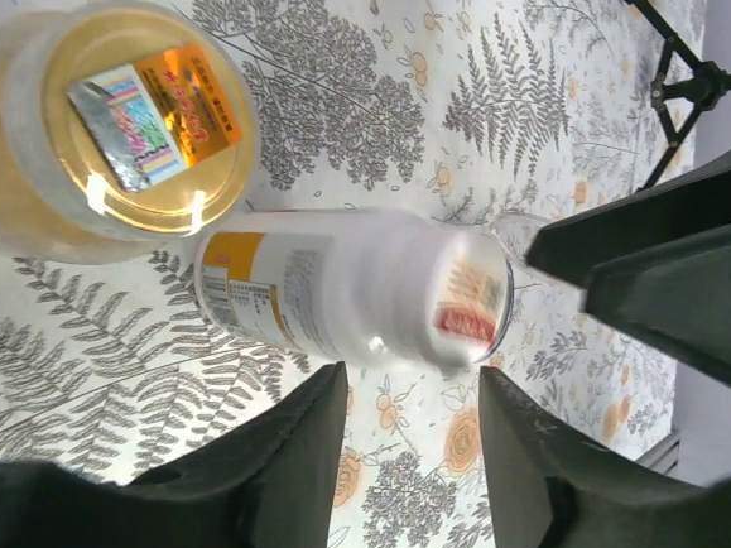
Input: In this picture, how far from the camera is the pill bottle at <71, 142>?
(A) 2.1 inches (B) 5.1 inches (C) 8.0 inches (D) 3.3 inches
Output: D
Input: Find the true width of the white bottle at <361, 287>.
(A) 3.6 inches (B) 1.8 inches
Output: B
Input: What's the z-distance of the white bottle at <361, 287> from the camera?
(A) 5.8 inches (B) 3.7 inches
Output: A
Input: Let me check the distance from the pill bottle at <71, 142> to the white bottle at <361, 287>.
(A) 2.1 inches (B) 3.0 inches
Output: B
